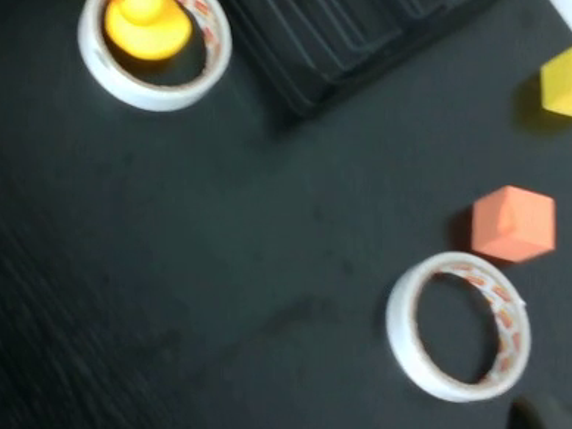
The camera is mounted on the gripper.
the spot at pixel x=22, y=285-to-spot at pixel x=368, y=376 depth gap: 76 millimetres
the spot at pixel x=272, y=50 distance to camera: 571 millimetres
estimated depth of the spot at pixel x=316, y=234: 559 millimetres
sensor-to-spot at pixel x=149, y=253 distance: 506 millimetres
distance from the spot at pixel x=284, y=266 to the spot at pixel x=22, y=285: 158 millimetres
